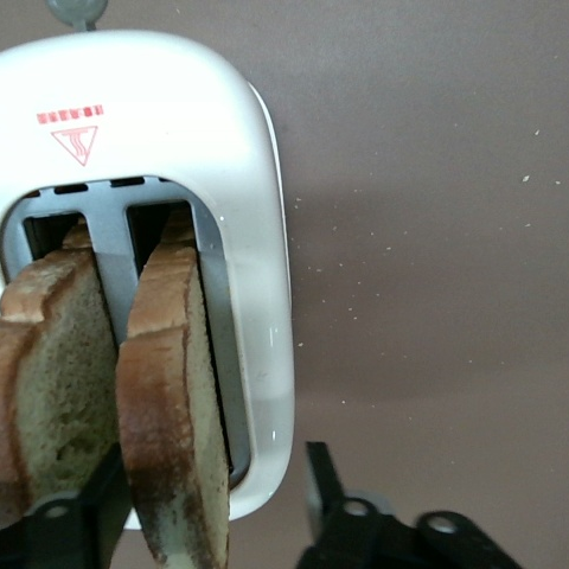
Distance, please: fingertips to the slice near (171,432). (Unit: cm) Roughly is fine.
5 centimeters
